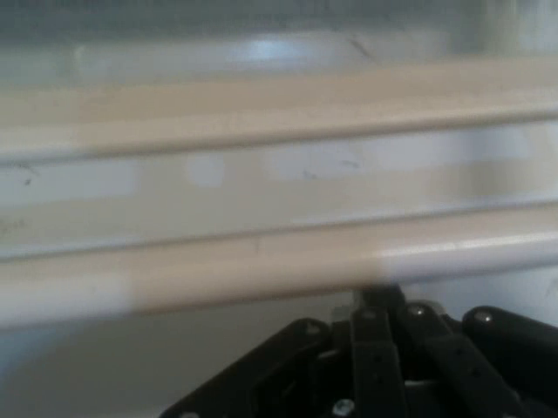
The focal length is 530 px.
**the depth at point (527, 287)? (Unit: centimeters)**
28.4 cm.

